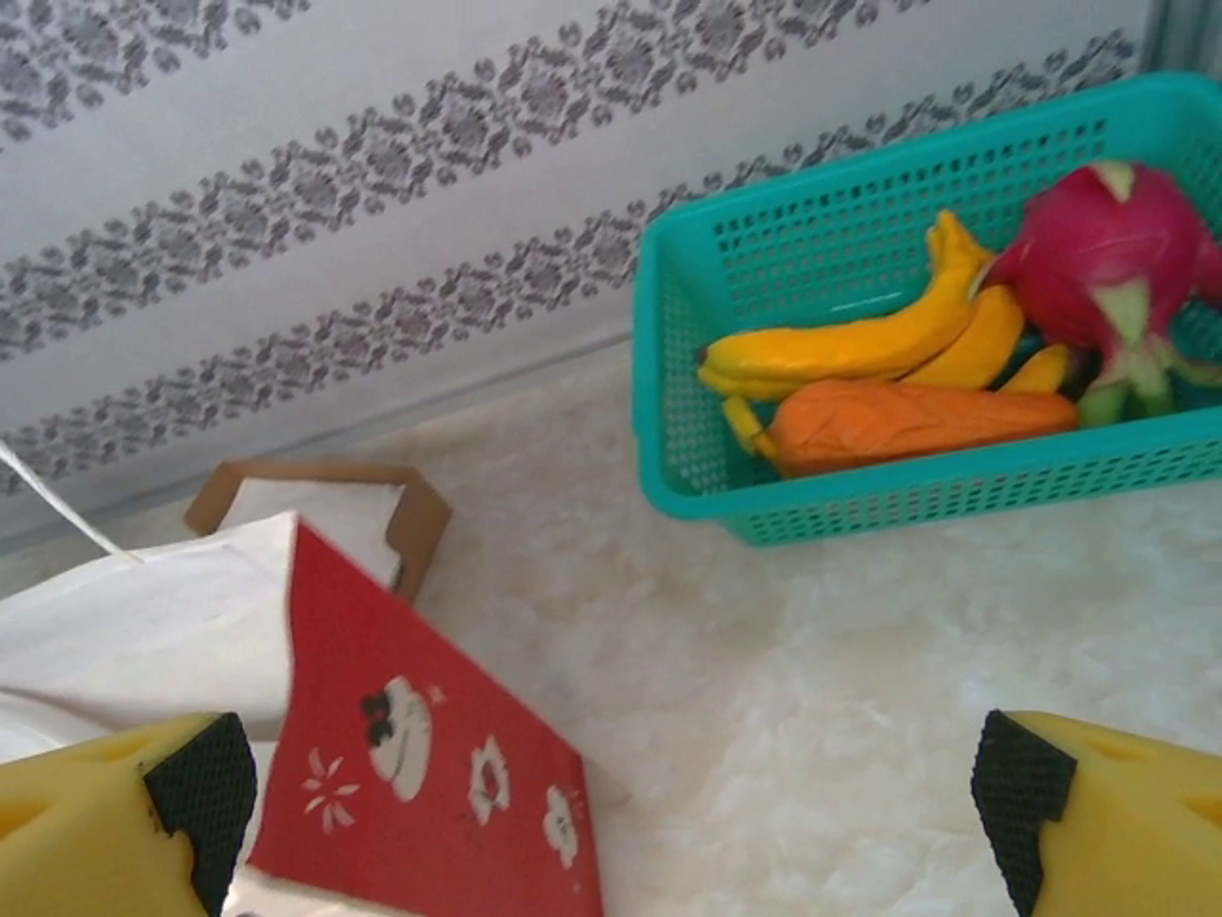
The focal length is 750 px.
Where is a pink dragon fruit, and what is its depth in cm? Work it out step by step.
Position in the image: (1117, 251)
Opposite edges: (1048, 191), (1184, 378)
Apparent size = sqrt((1184 - 1048)^2 + (378 - 191)^2) = 231 px
Real size ≈ 12.8 cm
Distance = focal length * real size / apparent size = 750 * 12.8 / 231 = 41.6 cm
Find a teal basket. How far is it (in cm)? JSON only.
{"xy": [860, 497], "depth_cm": 39.6}
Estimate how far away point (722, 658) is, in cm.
44.4
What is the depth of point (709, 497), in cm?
38.5
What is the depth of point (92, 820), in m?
0.067
